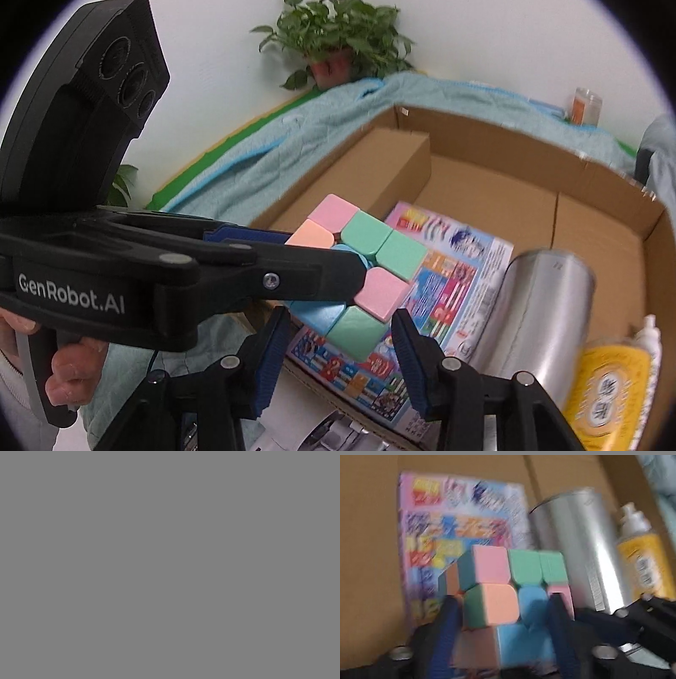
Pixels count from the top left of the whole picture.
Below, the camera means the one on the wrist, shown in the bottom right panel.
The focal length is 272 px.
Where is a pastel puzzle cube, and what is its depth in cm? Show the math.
Position in the image: (504, 600)
Edges: (463, 608), (518, 600)
Span in pixels = sqrt((518 - 463)**2 + (608 - 600)**2) = 56 px
Actual span ~ 2.4 cm
Distance from the camera = focal length * actual span / span in pixels = 272 * 2.4 / 56 = 11.7 cm
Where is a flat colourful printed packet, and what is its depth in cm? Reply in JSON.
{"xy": [455, 516], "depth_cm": 23.8}
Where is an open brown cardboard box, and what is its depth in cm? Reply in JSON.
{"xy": [347, 511], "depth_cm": 16.6}
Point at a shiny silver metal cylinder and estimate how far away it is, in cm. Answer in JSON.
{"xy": [577, 542], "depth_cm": 24.2}
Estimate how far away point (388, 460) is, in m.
0.199
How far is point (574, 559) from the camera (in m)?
0.239
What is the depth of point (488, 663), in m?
0.102
